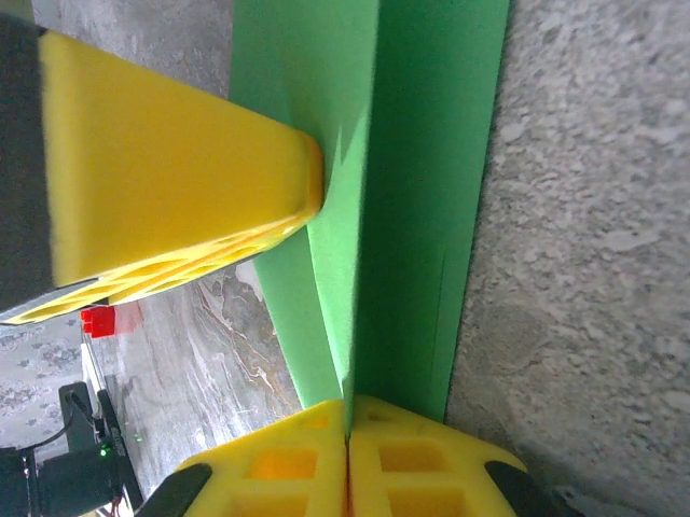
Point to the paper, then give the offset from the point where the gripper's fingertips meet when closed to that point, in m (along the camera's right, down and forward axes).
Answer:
[415, 194], offset (0.012, -0.047, -0.017)

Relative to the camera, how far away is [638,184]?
5.2 cm

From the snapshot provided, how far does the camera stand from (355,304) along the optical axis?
0.284 feet

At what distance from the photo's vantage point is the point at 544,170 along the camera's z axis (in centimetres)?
6.1

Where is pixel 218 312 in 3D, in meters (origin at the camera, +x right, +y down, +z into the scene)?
(-0.052, 0.022, 0.172)

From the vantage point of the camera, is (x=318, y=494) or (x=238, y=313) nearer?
(x=318, y=494)

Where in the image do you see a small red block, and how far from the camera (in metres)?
[98,321], 0.384 metres

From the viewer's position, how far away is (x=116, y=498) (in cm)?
41.8

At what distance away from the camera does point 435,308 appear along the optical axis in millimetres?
78

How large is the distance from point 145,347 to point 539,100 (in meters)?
0.304

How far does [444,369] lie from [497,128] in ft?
0.143

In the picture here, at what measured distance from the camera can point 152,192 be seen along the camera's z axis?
0.062 m

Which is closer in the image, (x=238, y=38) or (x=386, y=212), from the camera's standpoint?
(x=386, y=212)

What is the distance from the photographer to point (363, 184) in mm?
79

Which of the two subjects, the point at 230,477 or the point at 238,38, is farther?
the point at 238,38

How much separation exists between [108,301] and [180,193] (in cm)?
5.2

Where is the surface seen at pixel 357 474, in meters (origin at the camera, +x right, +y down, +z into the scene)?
(0.002, 0.031, 0.061)

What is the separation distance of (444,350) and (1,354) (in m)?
0.759

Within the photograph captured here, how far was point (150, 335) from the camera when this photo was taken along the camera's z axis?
0.908 feet
